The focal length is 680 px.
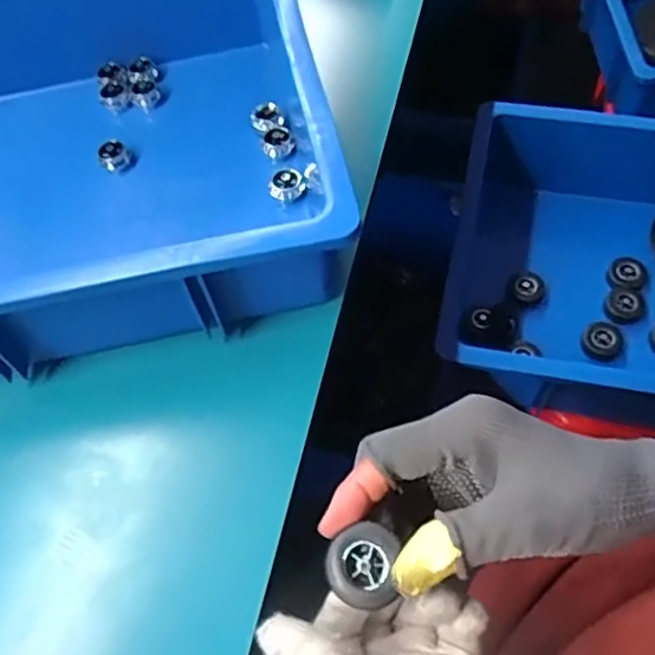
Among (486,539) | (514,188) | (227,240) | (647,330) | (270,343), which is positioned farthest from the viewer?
(514,188)

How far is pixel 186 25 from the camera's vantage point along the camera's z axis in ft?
1.777

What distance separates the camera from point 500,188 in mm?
748

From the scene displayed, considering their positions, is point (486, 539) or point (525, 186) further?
point (525, 186)

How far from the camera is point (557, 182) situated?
0.764 metres

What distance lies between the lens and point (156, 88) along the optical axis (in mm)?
548

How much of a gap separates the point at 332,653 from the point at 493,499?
97mm

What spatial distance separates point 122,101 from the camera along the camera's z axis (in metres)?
0.542

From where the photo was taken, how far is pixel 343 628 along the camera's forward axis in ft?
1.061

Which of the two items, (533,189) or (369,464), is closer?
(369,464)

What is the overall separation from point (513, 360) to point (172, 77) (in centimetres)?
36.7

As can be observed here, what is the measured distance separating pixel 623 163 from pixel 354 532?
1.888 ft

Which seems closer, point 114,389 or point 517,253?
point 114,389

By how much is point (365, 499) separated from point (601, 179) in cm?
57.1

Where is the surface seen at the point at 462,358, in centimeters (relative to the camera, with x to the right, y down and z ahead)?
(11.4, 2.6, 57.0)

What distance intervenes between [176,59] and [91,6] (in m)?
0.074

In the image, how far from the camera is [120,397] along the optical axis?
18.25 inches

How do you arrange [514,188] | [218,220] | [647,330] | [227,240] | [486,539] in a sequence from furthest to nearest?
[514,188]
[647,330]
[218,220]
[227,240]
[486,539]

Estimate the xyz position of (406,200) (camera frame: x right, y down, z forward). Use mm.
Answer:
(122, -197, 1047)

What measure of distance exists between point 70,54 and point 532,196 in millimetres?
511

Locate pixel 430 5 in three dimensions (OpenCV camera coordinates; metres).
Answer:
(0.186, -0.580, 1.216)

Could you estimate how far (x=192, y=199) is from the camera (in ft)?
1.679

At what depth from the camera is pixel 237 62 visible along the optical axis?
56.4 cm
